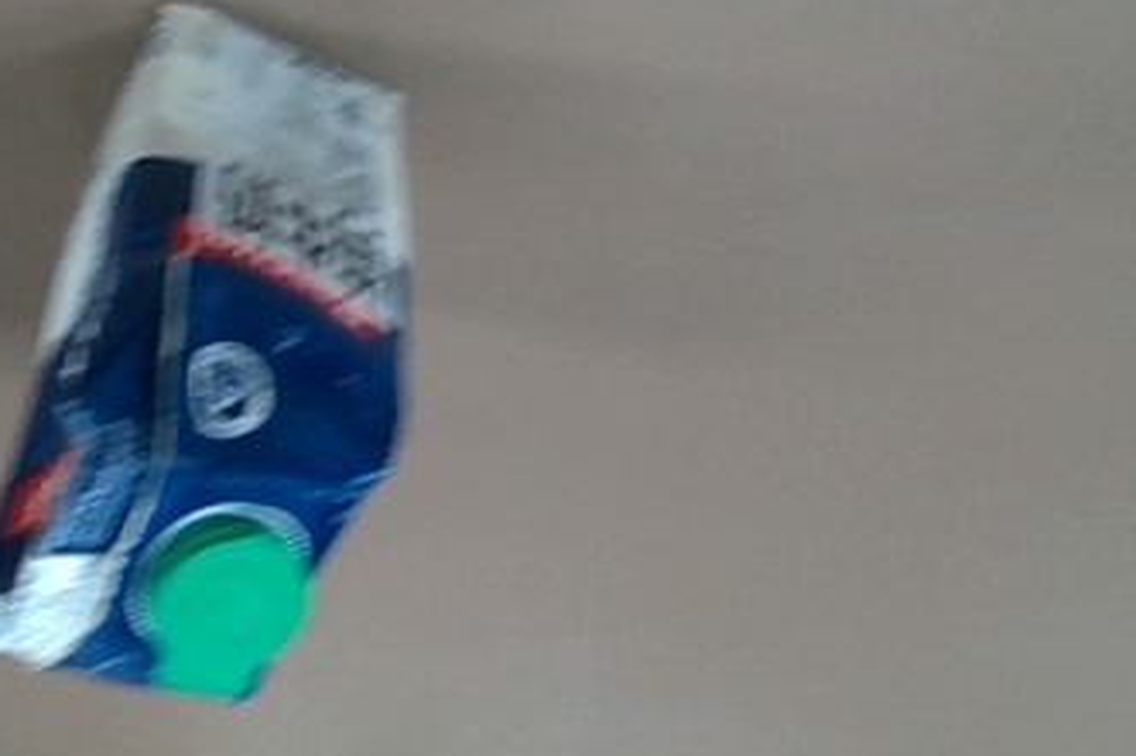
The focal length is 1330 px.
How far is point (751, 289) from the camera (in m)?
0.457
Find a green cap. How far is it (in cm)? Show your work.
Position in the image: (227, 590)
Opposite edges: (145, 603), (306, 603)
Apparent size = 306 - 145 = 161 px
Physical size ~ 3.0 cm
Distance = focal length * physical size / apparent size = 1330 * 3.0 / 161 = 24.8 cm
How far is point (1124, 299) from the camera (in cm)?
46.6
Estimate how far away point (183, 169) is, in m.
0.301
